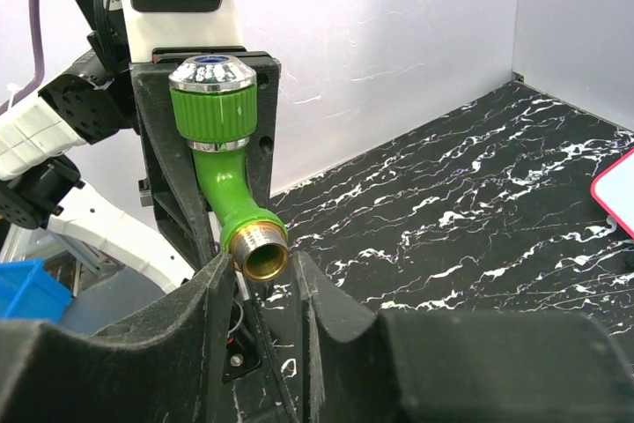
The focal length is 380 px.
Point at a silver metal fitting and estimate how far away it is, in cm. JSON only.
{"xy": [213, 72], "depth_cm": 15.8}
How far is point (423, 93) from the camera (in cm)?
84.7
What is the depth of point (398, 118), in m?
0.869
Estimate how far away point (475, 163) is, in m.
0.707
